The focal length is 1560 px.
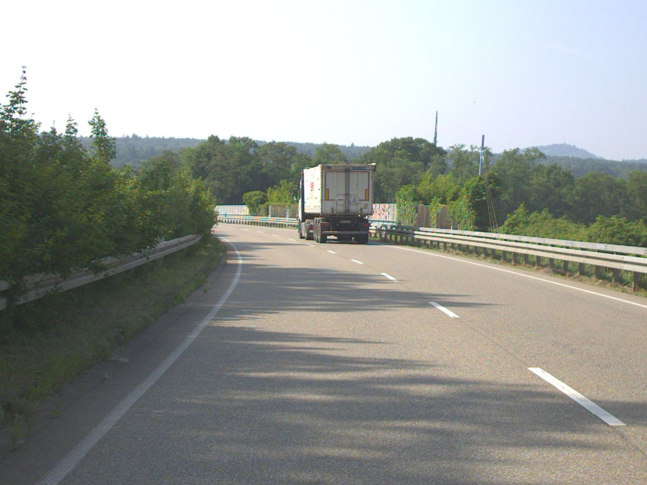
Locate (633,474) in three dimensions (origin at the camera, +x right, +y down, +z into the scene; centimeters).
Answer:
(184, 137, 923)

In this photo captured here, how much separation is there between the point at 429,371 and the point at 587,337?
204 inches

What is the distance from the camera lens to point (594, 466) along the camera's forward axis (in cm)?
952

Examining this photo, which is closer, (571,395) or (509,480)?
(509,480)

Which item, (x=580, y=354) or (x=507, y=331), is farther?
(x=507, y=331)

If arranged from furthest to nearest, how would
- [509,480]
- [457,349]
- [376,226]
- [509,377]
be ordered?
[376,226] → [457,349] → [509,377] → [509,480]

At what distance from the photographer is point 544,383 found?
1417 cm

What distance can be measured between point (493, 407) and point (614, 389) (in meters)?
1.83

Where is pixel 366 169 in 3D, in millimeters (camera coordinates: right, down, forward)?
(2028, -3359, 72853)

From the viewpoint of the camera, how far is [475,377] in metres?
14.7

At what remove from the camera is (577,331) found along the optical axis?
2080 cm

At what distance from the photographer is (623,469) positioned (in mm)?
9462

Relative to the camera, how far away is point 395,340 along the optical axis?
18.8 m

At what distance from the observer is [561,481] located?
9.01 metres

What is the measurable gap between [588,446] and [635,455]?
37 cm

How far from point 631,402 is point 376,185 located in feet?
198

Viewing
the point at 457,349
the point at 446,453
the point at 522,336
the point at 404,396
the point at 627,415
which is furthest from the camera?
the point at 522,336

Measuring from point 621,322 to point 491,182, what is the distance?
55.6 m

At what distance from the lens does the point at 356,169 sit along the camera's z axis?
72.8m

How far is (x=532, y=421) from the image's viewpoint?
38.2ft

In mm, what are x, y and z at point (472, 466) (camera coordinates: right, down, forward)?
(905, 1353, 9467)

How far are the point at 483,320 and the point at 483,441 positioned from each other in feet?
38.8

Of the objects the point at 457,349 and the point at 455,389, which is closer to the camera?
the point at 455,389
